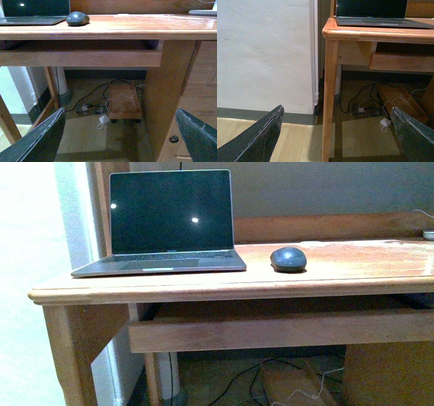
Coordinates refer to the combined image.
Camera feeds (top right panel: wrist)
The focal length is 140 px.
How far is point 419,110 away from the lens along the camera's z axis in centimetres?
102.4

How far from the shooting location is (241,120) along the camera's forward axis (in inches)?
39.79

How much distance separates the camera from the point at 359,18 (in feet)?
1.80

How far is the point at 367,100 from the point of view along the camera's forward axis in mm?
1272

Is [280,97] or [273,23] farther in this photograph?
[280,97]

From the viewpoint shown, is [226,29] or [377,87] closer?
[226,29]

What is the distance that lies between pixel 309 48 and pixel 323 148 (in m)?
0.51

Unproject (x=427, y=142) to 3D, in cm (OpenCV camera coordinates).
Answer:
(5.4, 3.1, 7.0)

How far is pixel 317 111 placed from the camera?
1.03 metres

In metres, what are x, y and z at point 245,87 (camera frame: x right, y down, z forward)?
(-0.507, 0.032, 0.854)

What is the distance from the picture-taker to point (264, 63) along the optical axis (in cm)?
76.1

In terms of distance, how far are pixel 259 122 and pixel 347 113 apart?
1.09 meters

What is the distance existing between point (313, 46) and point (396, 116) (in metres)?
0.69

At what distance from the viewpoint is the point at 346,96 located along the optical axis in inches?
51.36

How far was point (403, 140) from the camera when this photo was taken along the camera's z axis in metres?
0.09

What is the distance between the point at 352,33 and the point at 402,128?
12.28 inches

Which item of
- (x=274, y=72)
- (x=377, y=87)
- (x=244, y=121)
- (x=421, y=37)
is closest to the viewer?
(x=421, y=37)
